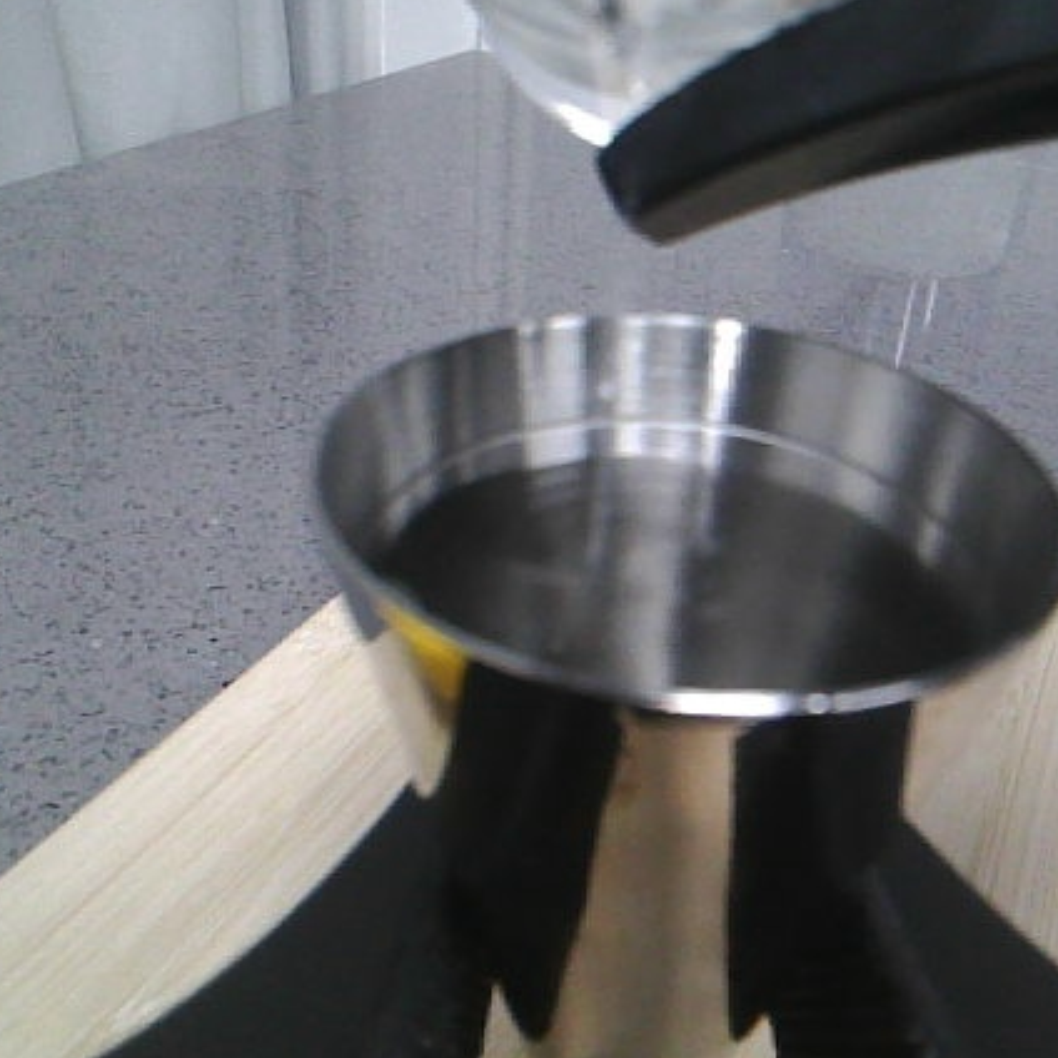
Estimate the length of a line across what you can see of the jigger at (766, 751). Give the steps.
Actual size ≈ 5.1 cm
Edge pixels: (629, 319), (851, 1018)
Apparent size = √((851 - 629)² + (1018 - 319)²) = 733 px
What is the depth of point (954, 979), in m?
0.074
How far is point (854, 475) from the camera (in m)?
0.091
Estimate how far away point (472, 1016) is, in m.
0.090
